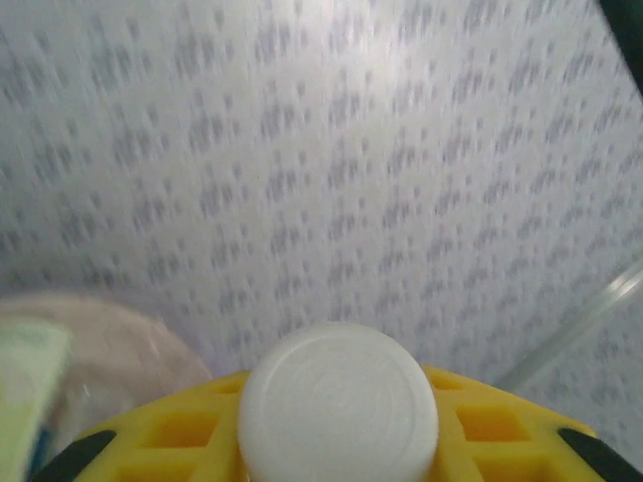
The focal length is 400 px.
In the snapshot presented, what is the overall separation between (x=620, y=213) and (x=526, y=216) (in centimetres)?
21.4

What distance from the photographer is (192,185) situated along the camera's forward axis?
0.500 metres

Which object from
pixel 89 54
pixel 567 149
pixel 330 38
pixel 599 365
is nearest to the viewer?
pixel 89 54

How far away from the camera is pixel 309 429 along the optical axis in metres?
0.063

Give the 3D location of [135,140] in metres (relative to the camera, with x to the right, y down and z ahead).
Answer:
(-0.222, -0.118, 0.455)

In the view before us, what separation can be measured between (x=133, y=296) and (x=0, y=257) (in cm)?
16.0

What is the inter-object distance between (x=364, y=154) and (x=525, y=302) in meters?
0.501

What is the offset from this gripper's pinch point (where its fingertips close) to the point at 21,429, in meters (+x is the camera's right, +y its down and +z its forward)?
(-0.239, 0.112, 0.212)

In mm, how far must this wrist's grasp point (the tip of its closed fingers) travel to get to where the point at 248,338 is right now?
590

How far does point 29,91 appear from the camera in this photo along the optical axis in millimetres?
405

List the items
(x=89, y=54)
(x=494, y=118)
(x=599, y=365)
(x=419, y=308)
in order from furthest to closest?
(x=599, y=365) > (x=419, y=308) > (x=494, y=118) > (x=89, y=54)

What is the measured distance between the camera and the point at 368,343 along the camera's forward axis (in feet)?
0.245

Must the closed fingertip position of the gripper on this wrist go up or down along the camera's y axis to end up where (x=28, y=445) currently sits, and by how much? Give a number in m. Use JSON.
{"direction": "down", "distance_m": 0.125}

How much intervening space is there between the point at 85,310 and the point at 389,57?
0.449 m

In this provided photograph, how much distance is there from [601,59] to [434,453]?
69.0cm

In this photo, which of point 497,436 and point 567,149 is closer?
point 497,436

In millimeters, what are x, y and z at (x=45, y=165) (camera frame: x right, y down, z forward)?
(-319, -87, 444)

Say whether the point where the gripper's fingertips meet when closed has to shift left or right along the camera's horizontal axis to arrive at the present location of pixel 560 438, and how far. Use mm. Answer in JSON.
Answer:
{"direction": "right", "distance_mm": 35}

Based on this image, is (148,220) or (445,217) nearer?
(148,220)

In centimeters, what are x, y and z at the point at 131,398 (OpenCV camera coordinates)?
(-21.6, 17.3, 43.2)

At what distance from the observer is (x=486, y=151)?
58.7 cm

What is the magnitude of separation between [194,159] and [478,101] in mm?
389

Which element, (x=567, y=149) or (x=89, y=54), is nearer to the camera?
(x=89, y=54)

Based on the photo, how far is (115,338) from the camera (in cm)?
43.3

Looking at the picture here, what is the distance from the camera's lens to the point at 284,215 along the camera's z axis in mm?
555

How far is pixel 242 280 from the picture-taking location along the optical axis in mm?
593

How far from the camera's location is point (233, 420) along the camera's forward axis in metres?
0.069
